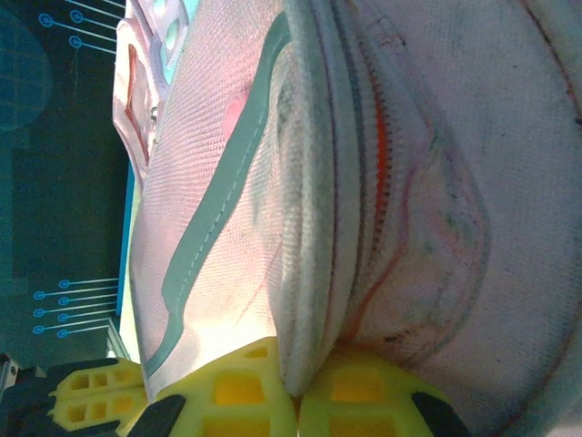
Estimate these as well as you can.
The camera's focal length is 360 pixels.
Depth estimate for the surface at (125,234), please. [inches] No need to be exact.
28
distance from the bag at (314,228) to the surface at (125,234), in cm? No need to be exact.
72
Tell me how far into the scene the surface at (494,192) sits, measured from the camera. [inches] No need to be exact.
3
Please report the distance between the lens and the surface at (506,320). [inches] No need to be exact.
3
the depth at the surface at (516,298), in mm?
75
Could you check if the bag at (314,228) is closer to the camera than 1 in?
No
